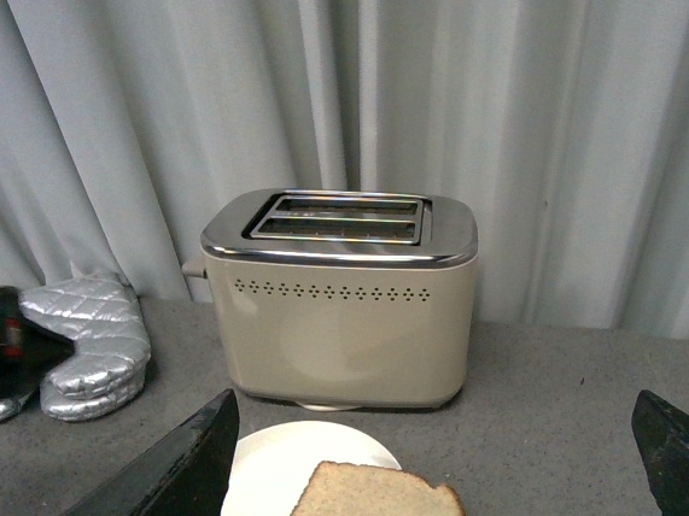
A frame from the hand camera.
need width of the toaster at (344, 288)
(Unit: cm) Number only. 23.6
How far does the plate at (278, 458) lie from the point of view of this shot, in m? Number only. 0.440
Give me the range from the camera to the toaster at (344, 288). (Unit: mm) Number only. 409
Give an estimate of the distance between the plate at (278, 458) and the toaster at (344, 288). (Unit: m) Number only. 0.171
